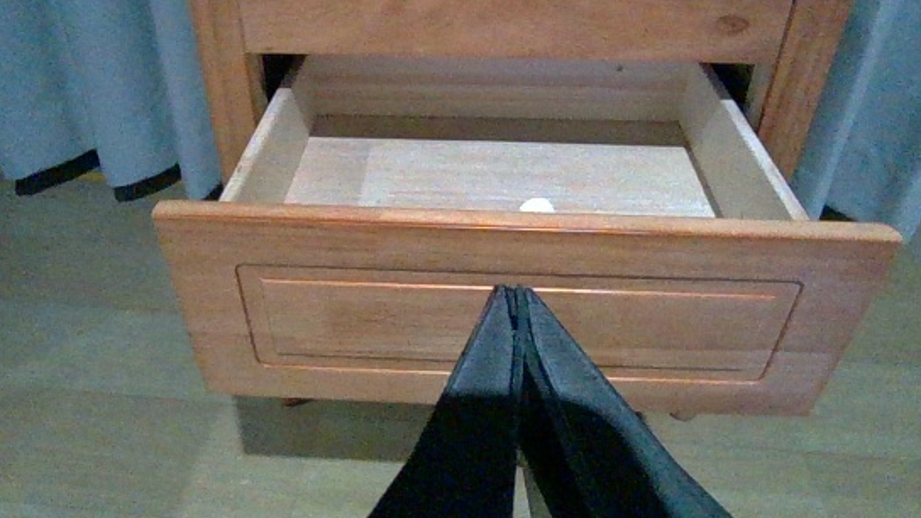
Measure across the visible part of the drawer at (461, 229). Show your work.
Actual size ≈ 37.2 cm
Edges: (154, 217), (894, 246)
Size in the image = √((894 - 154)² + (246 - 217)²) = 741 px
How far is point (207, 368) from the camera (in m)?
0.399
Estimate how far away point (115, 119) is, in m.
0.921
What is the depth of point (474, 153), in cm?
58.9
